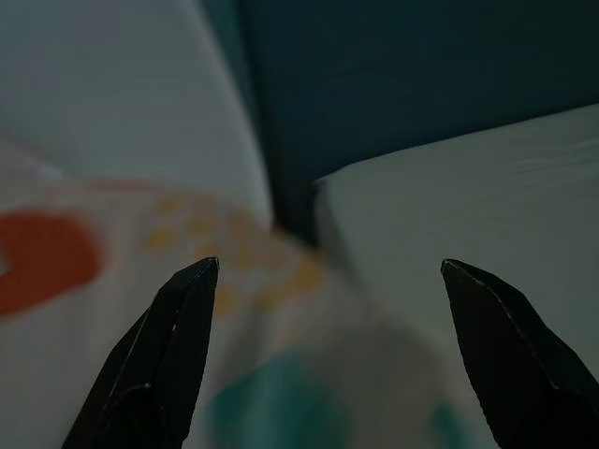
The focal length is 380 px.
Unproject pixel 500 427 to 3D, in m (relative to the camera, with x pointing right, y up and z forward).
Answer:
(0.044, -0.046, 0.083)

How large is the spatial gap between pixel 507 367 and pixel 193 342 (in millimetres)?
70

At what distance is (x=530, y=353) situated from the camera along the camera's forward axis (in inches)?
2.87

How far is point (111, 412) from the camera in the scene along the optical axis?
6.3 cm

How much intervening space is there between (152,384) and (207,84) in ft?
1.240

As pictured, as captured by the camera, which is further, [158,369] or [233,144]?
[233,144]

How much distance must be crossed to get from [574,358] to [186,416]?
0.079 metres

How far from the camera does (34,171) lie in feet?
1.331

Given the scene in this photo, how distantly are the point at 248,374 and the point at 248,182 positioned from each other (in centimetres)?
28.6

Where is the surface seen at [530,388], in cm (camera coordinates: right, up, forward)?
(4.4, -3.3, 7.3)

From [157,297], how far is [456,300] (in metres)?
0.079

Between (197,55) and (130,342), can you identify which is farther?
(197,55)

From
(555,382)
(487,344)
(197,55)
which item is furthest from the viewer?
(197,55)

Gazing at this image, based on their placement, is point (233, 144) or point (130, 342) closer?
point (130, 342)

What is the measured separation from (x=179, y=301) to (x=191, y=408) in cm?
2.4

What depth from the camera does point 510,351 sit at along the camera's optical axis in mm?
79

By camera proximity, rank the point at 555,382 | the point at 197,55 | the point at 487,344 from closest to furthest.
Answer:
1. the point at 555,382
2. the point at 487,344
3. the point at 197,55

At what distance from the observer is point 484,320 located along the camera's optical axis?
9.1 centimetres

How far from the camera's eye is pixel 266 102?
53.5 centimetres

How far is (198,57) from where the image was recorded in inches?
15.21

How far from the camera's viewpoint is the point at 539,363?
7.0 cm

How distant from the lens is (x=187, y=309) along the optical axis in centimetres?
8.7

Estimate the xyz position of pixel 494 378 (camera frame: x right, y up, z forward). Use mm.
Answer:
(44, -36, 85)
